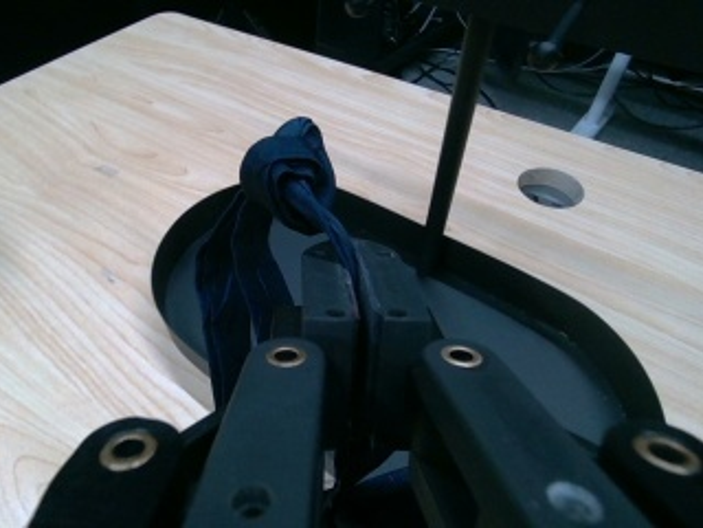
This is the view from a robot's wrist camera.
**Question:** How far back from the lens is the point at (460, 236)? Measure in centimeters.
**Answer:** 35.4

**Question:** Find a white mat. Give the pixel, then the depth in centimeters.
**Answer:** Not in the image

**Question:** Relative to the camera, is the point at (306, 199) farther off than the point at (159, 476)?
**Answer:** Yes

**Question:** Point to a dark blue knotted strap.
**Answer:** (288, 166)

